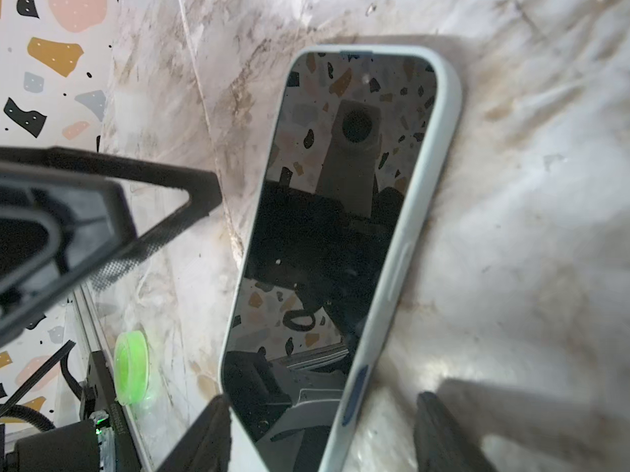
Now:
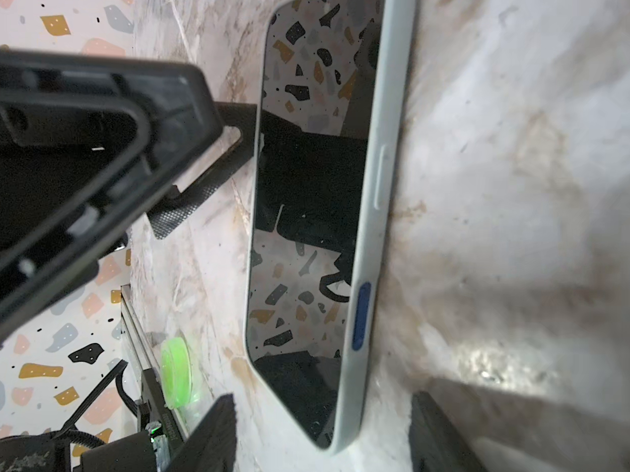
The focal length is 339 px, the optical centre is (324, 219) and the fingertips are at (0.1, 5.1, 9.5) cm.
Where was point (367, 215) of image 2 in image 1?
[378, 305]
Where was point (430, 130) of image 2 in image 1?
[454, 237]
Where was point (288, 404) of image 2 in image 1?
[262, 452]
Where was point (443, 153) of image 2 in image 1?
[464, 265]
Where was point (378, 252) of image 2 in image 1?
[381, 337]
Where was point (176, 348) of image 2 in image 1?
[134, 343]
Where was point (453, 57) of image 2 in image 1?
[490, 177]
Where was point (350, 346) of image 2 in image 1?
[340, 423]
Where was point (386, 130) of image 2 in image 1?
[411, 229]
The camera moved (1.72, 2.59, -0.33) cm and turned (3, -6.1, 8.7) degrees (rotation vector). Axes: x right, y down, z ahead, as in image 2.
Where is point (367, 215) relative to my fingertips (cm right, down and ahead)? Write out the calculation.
In image 1: (378, 305)
Lens distortion: small
Corrected for the turn = (378, 305) rotated by (-3, 6.1, -8.7) degrees = (431, 314)
Shift in y = 314 - 215 = 99 px
Pixels from centre = 314 - 219 = 95 px
Depth = (focal length × move down - pixels from centre × move ahead) / shift = (339 × 2.59 - 95 × (-0.33)) / 99 = (878.01 - (-31.35)) / 99 = 909.36 / 99 = 9.2 cm
Right of the camera = (x - centre x) × depth / focal length = (367 - 324) × 9.2 / 339 = 1.2 cm
Down from the camera = (y - centre y) × depth / focal length = (215 - 219) × 9.2 / 339 = -0.1 cm
From the fingertips = (right, down, depth) - fingertips = (1.2, -0.1, 9.2) - (0.1, 5.1, 9.5) = (1.1, -5.2, -0.3) cm
Is that point where the fingertips would close? no
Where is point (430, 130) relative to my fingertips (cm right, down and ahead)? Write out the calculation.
In image 1: (454, 237)
Lens distortion: small
Corrected for the turn = (454, 237) rotated by (-3, 6.1, -8.7) degrees = (500, 232)
Shift in y = 232 - 130 = 102 px
Pixels from centre = 232 - 219 = 13 px
Depth = (focal length × move down - pixels from centre × move ahead) / shift = (339 × 2.59 - 13 × (-0.33)) / 102 = (878.01 - (-4.29)) / 102 = 882.3 / 102 = 8.7 cm
Right of the camera ≈ 2.7 cm
Down from the camera ≈ -2.1 cm
From the fingertips = (right, down, depth) - fingertips = (2.7, -2.1, 8.7) - (0.1, 5.1, 9.5) = (2.6, -7.2, -0.8) cm
Is that point where the fingertips would close? no
